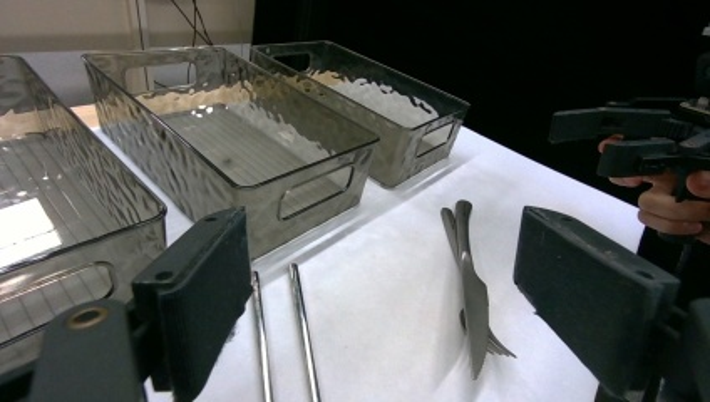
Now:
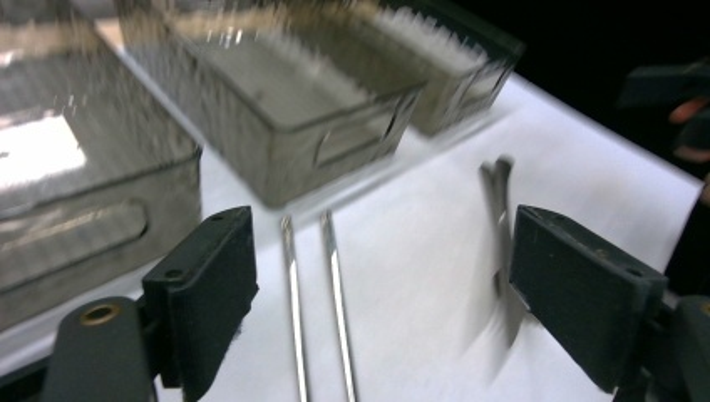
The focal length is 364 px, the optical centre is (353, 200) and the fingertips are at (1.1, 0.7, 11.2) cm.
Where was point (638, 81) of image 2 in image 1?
[562, 118]
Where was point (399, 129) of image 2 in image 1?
[359, 182]
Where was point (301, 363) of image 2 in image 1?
out of view
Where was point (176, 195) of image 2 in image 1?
[142, 255]
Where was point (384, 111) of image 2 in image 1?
[342, 166]
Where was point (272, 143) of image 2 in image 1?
[235, 200]
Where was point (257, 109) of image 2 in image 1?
[219, 171]
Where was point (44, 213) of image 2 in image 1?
[9, 280]
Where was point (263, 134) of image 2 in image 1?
[227, 193]
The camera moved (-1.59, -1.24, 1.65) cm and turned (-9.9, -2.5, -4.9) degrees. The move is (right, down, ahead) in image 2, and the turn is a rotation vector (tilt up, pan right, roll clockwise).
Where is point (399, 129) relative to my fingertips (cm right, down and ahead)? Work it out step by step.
Same point in image 1: (359, 182)
Lens distortion: small
With the camera's turn undone = (359, 182) rotated by (9.9, 2.5, 4.9) degrees = (380, 119)
Parallax in x = 380 - 399 = -19 px
Pixels from centre = 380 - 353 = 27 px
Depth = (focal length * move right - pixels from centre * move ahead) / parallax = (364 * (-1.59) - 27 * 1.65) / (-19) = (-578.76 - 44.55) / (-19) = -623.31 / (-19) = 32.8 cm
Right of the camera = (x - centre x) * depth / focal length = (399 - 353) * 32.8 / 364 = 4.1 cm
Down from the camera = (y - centre y) * depth / focal length = (129 - 200) * 32.8 / 364 = -6.4 cm
Offset = (right, down, depth) - fingertips = (4.1, -6.4, 32.8) - (1.1, 0.7, 11.2) = (3.0, -7.1, 21.6) cm
Would the fingertips close on that exact spot? no
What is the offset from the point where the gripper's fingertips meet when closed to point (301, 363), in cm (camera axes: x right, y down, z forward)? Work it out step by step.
Same point in image 1: out of view, so can't triangulate
Depth ≈ 20.2 cm
Right of the camera = (x - centre x) * depth / focal length = (301 - 353) * 20.2 / 364 = -2.9 cm
Down from the camera = (y - centre y) * depth / focal length = (363 - 200) * 20.2 / 364 = 9.0 cm
Offset = (right, down, depth) - fingertips = (-2.9, 9.0, 20.2) - (1.1, 0.7, 11.2) = (-4.0, 8.3, 9.0) cm
Would the fingertips close on that exact spot? no
